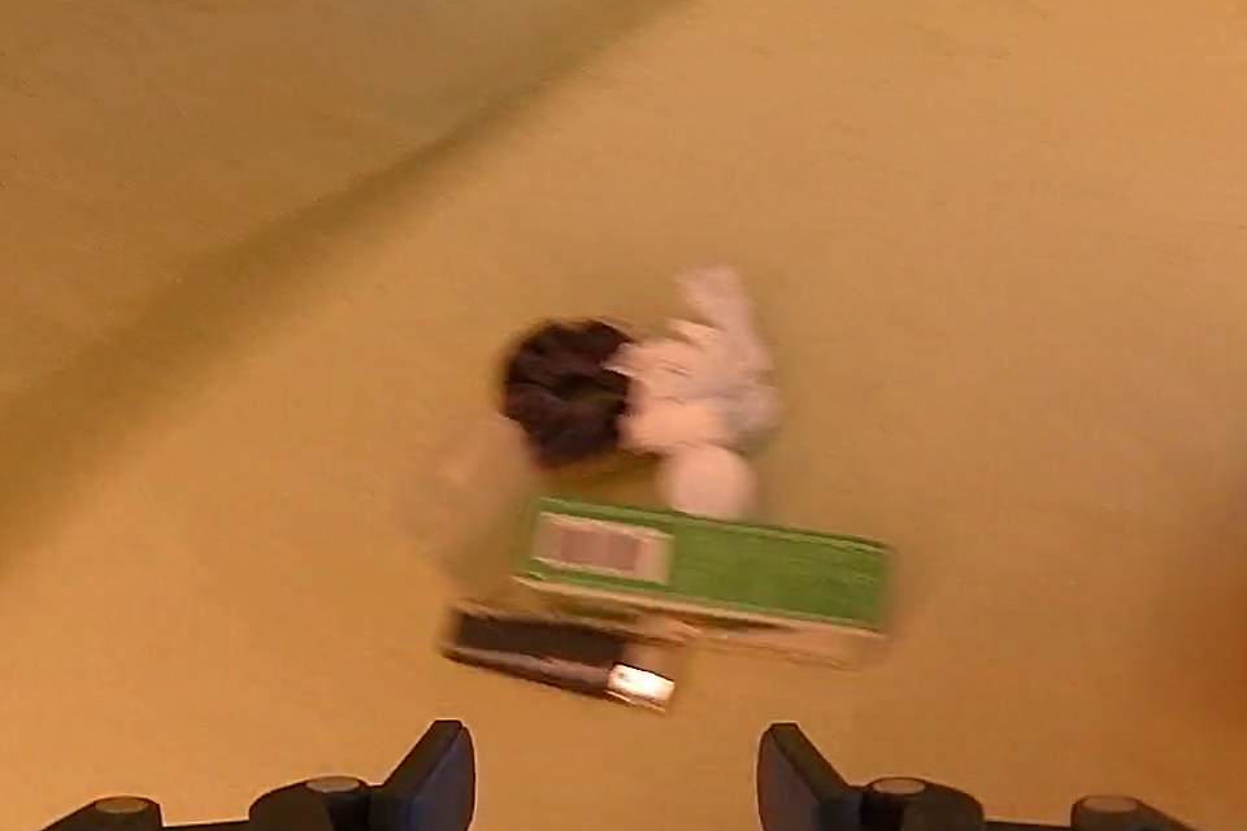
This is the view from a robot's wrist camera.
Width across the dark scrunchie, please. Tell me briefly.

Roughly 4.4 cm.

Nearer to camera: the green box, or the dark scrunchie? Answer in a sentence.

Pretty sure it's the green box.

